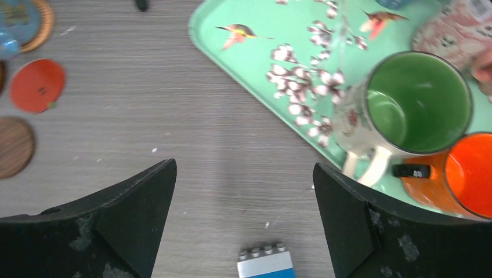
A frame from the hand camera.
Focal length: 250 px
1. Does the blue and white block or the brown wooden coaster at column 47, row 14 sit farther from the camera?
The brown wooden coaster
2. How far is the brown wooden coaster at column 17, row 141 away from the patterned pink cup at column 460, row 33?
Roughly 23.1 inches
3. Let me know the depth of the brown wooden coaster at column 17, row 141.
Roughly 14.0 inches
